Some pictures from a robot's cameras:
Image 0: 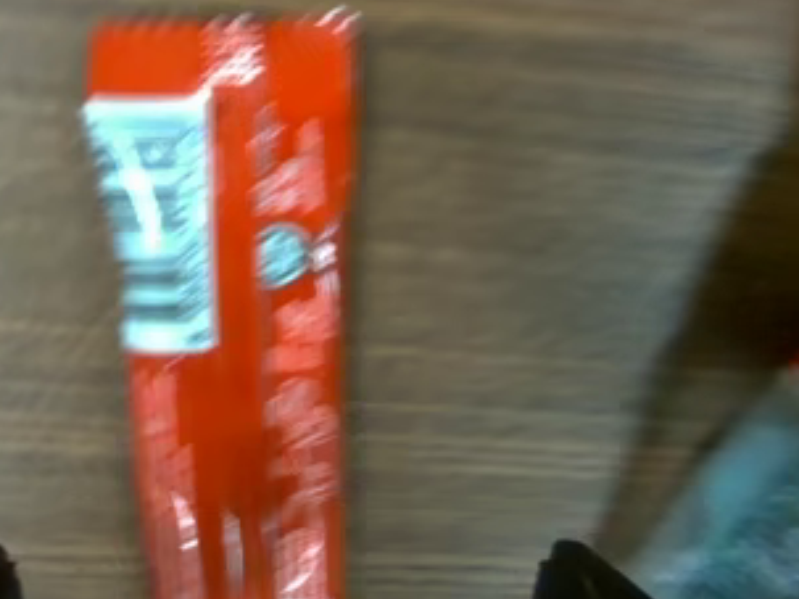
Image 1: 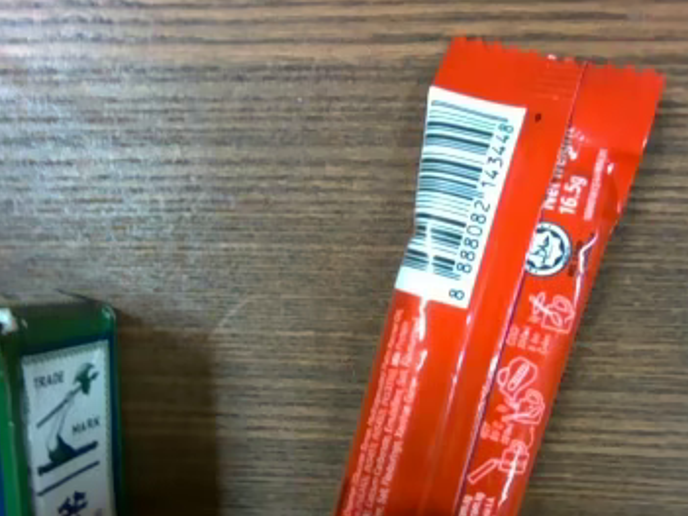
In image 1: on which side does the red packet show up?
Right.
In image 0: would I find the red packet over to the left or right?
Left.
